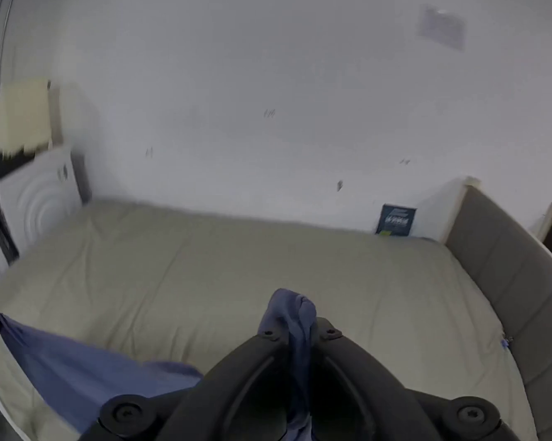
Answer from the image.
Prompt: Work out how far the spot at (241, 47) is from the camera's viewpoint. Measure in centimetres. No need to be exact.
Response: 81 centimetres

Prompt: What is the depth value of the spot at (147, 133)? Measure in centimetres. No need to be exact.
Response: 106 centimetres

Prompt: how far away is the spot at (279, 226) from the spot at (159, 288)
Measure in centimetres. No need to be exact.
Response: 56 centimetres

